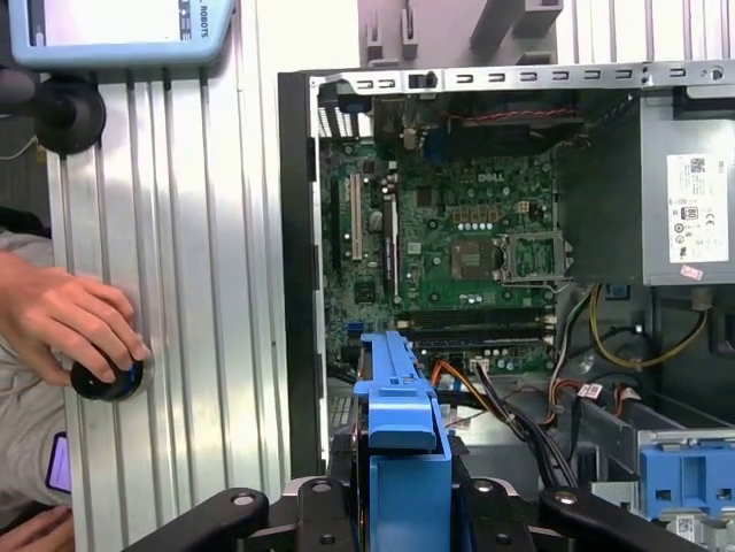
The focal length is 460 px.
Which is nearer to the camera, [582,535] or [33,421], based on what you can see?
[582,535]

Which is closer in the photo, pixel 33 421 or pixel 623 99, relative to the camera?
pixel 623 99

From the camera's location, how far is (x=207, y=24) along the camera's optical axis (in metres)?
0.452

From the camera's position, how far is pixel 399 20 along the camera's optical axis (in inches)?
18.49

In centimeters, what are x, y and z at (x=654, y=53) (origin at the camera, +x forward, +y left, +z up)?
(48.2, -30.9, 24.3)

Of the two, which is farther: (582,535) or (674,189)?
(674,189)

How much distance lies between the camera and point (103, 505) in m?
0.501

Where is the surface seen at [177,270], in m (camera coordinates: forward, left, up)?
(0.494, 0.203, 0.011)

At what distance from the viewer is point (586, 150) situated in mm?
407

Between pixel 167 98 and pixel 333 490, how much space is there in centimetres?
50.1

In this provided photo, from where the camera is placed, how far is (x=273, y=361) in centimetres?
49.7

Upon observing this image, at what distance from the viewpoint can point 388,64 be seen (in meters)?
0.456

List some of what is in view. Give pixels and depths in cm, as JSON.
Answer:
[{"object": "black knob", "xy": [110, 380], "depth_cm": 43.6}]

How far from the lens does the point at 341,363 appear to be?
459mm

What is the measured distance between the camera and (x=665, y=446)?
1.058 ft

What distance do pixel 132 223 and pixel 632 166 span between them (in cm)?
47.9

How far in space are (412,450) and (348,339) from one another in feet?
1.141

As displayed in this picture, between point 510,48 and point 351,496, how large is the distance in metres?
0.495
